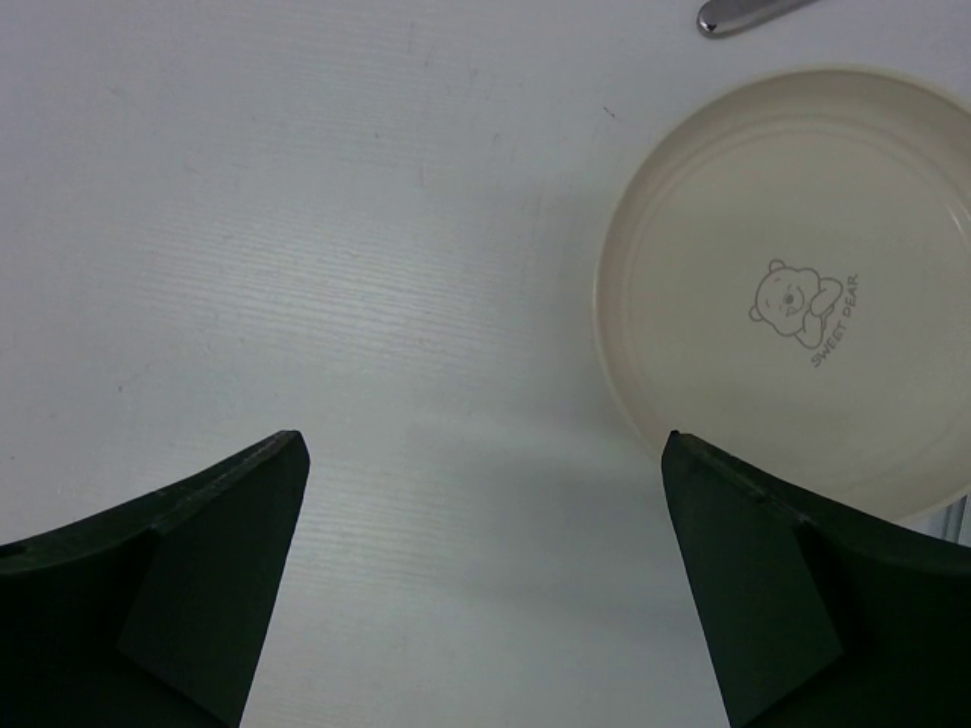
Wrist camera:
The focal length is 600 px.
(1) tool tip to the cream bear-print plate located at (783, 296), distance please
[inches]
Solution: 7.7
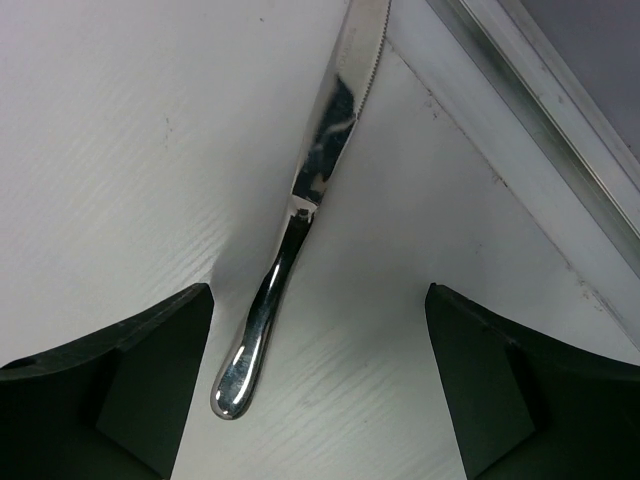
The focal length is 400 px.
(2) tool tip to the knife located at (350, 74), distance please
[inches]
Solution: 3.1
